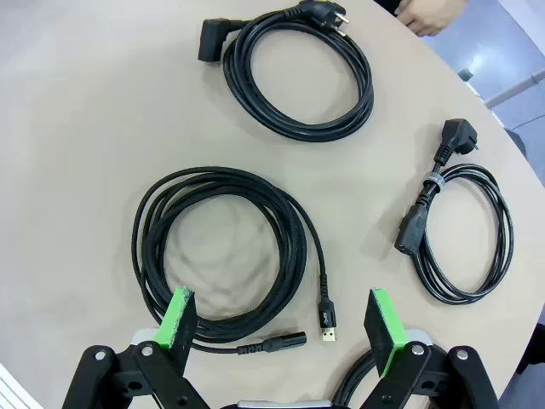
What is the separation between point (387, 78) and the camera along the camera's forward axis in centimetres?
29.3

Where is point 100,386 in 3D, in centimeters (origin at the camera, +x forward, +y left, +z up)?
(7.7, 5.6, -5.6)

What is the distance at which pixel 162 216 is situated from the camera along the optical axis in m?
0.235

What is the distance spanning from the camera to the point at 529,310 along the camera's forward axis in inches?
11.92

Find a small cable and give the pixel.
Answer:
(463, 231)

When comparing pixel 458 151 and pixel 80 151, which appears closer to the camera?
pixel 80 151

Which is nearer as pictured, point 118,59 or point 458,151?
point 118,59

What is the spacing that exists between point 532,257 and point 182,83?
1.566 ft

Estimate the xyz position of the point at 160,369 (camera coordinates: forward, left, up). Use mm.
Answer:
(88, 37, -52)

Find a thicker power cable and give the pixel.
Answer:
(297, 77)

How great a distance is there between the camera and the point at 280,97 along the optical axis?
269 millimetres

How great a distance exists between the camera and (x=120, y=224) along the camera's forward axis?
0.234m

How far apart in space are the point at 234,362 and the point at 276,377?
39 millimetres

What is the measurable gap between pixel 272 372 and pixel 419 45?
39.5 centimetres

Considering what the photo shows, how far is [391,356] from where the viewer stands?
0.327ft

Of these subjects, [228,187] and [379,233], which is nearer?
[228,187]

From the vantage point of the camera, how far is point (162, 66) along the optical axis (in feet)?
0.833

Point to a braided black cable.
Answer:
(221, 256)

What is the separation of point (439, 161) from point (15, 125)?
43.2cm

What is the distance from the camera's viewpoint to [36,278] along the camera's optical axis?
0.214m
